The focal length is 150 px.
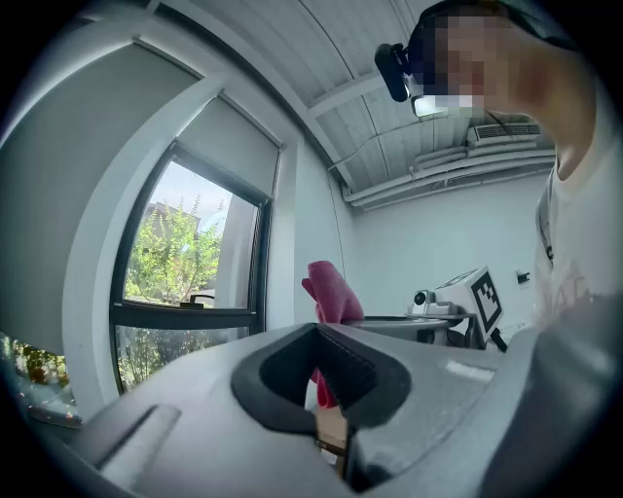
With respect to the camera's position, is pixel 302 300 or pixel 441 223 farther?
pixel 441 223

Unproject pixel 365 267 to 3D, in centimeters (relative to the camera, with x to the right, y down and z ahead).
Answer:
(78.8, 27.4, 207.4)

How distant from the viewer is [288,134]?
117.0 centimetres

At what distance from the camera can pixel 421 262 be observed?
1679 millimetres

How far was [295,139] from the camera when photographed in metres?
1.201

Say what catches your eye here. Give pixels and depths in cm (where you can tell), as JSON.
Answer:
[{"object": "window", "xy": [185, 262]}, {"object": "pink cloth", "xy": [329, 291], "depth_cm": 12.0}]

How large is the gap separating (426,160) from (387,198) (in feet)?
2.646

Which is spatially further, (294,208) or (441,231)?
(441,231)

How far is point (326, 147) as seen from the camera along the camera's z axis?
1.415 m

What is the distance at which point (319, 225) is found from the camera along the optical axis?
1181mm

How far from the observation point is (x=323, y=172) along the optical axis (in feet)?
5.152

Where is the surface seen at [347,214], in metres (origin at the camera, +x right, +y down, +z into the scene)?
(0.503, -0.501, 2.036)

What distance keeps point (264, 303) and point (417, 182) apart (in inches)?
87.97

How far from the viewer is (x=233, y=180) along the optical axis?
2.699 ft

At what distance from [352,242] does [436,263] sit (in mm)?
1168

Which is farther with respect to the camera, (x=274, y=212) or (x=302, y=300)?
(x=274, y=212)

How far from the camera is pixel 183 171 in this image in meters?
0.660

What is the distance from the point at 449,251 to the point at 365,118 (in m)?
1.922
